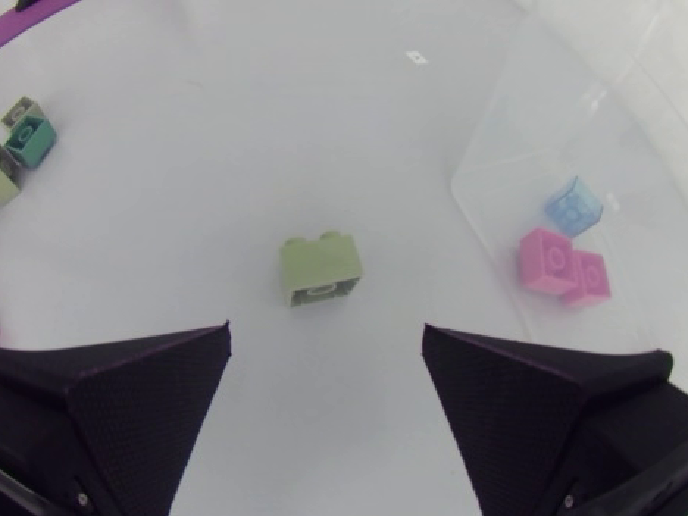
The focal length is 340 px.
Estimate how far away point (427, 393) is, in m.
0.147
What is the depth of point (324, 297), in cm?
15.8
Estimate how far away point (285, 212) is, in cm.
17.6
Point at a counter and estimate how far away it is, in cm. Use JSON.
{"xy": [241, 133], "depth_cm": 19.5}
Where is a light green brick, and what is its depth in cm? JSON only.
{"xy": [321, 275], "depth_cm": 13.2}
